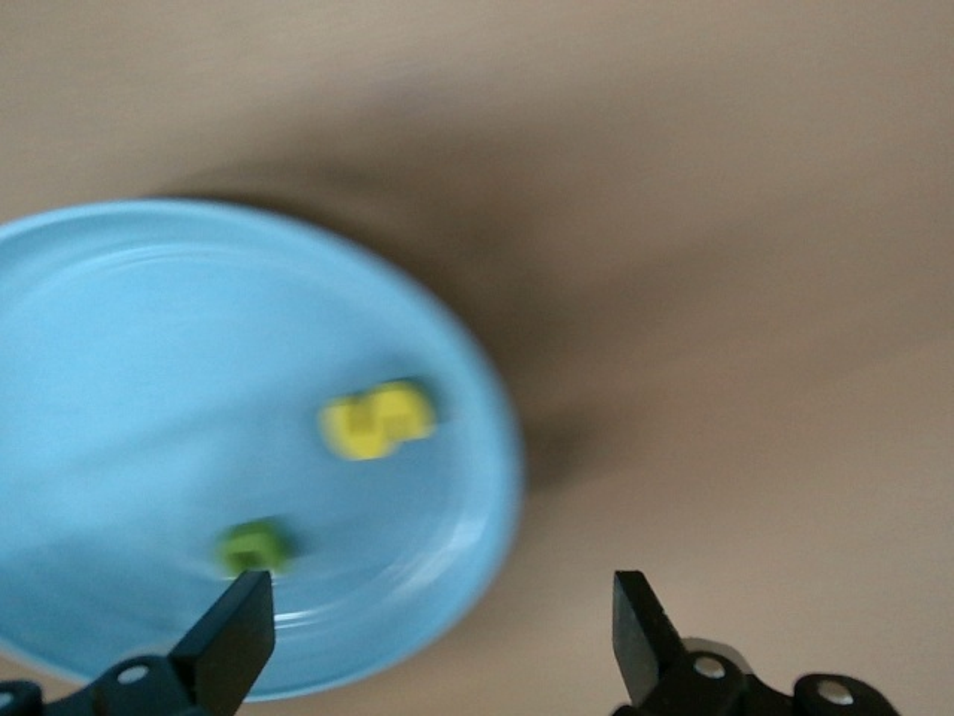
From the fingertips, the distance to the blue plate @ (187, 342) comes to 11 cm.
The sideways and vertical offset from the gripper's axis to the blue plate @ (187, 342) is 8 cm to the left and 7 cm up.
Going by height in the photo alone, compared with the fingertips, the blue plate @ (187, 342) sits higher.
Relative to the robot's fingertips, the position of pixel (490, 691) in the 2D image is lower.
